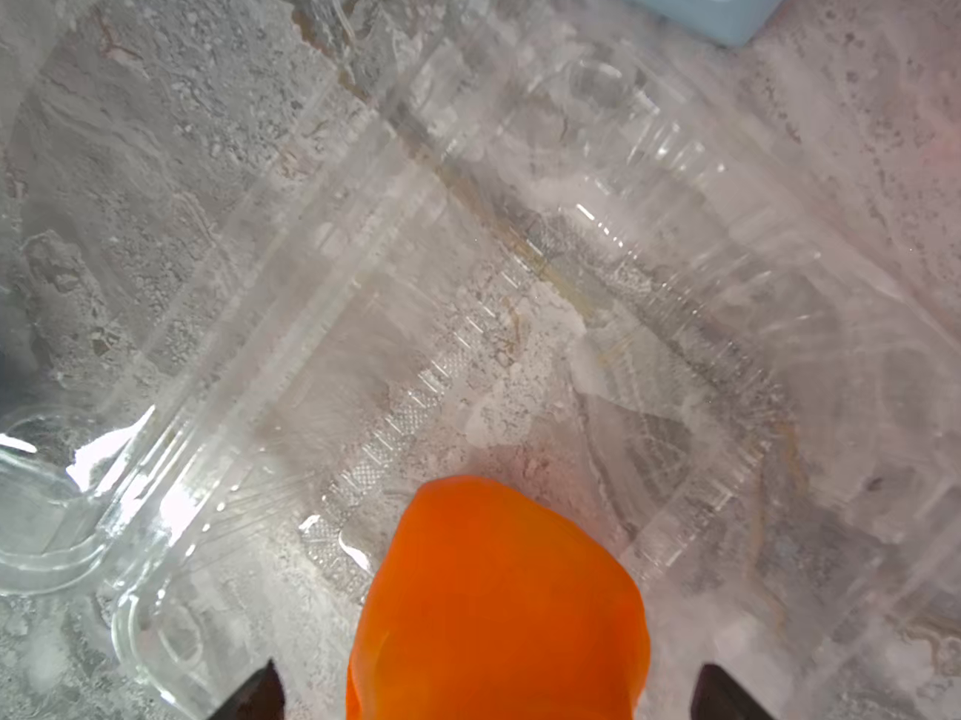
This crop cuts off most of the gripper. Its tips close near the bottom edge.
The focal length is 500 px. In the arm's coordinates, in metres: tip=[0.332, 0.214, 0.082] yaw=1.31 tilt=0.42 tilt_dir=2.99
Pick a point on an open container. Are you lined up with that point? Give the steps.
Open container: pixel (730, 323)
Going straight down, the gripper lands at: (485, 642)
Error right in the image ≈ 0.072 m
Error up in the image ≈ 0.074 m
Image right, in the arm's axes = (cos(yaw), sin(yaw)) = (cos(1.31), sin(1.31)) = (0.258, 0.966)
Image up, in the arm's axes = (-sin(yaw), cos(yaw)) = (-0.966, 0.258)
Move = error right * image right + error up * image up = 0.072 * (0.258, 0.966) + 0.074 * (-0.966, 0.258) = (-0.053, 0.089) m
Goal = tip + move = (0.332, 0.214) + (-0.053, 0.089) = (0.279, 0.303) m
Distance to move = sqrt((-0.053)^2 + 0.089^2) = 0.104 m
Lined up (within 0.02 m)? 0.104 >= 0.02, so no
